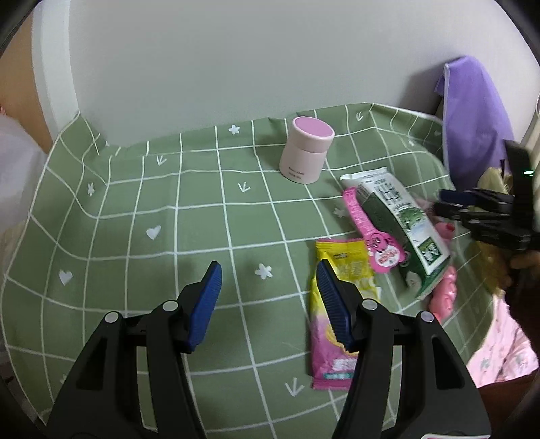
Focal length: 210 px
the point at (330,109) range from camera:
266 millimetres
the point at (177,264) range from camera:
174 millimetres
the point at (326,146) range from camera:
217 millimetres
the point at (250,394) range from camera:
114 millimetres
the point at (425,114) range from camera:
257 millimetres
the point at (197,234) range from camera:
196 millimetres
